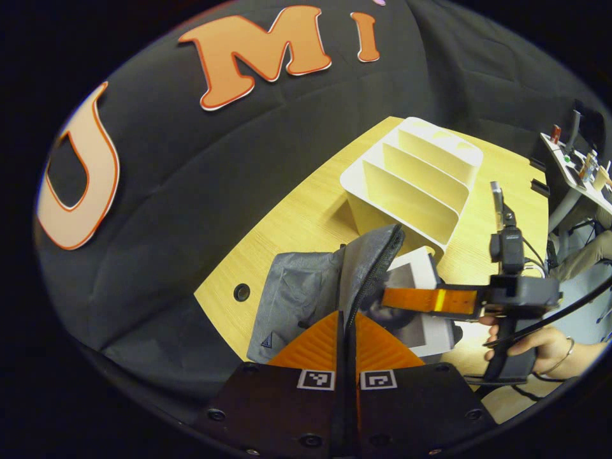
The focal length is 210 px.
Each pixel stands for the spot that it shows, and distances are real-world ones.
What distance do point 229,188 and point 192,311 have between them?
449mm

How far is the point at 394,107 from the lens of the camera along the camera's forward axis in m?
0.682

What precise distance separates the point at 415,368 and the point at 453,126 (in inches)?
54.60

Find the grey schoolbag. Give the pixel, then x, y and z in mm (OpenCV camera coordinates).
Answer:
(298, 292), at (-20, 152, 413)

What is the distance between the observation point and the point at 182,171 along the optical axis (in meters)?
0.335

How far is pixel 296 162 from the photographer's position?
585 millimetres

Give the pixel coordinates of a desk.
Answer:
(558, 155)

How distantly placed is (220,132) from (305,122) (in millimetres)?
260

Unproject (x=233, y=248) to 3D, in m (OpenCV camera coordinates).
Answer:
(-0.219, 0.062, 0.584)

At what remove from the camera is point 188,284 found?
1.615 feet

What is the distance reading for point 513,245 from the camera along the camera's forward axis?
0.116m

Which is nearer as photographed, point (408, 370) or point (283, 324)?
point (408, 370)

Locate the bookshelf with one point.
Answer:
(412, 184)

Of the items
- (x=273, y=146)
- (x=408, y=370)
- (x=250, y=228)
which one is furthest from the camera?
(x=250, y=228)

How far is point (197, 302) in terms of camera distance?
1.723 ft

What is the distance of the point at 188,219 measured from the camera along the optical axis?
1.340 ft

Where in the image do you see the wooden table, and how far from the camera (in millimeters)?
(316, 211), 578 millimeters

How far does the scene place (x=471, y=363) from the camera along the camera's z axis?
0.222 meters

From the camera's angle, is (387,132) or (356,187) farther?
(387,132)

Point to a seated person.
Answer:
(609, 235)

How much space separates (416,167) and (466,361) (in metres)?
0.504

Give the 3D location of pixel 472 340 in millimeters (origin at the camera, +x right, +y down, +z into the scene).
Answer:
(328, 266, 253)
